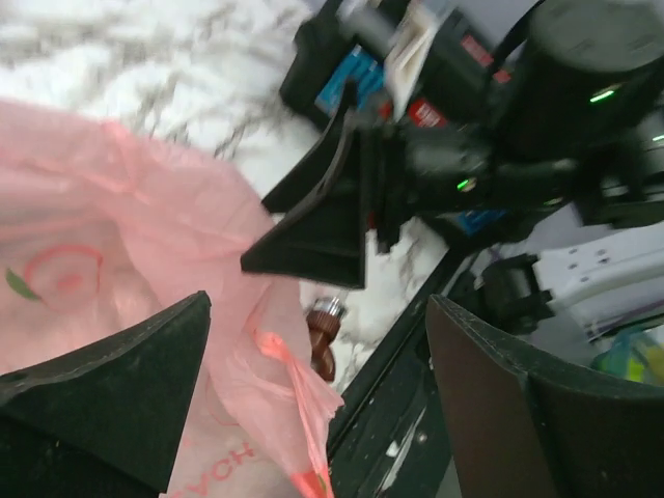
<question>Is the small green tag at <17, 284> positioned to the left or right of the gripper in this frame? Answer in a sentence.</question>
<answer>The small green tag at <17, 284> lies to the gripper's left.</answer>
<question>How far past the fingertips, in the pointing direction, is the small green tag at <17, 284>? Answer in a sentence.</question>
<answer>Projected onto the approach axis, the distance from the fingertips to the small green tag at <17, 284> comes to 10.8 centimetres.</answer>
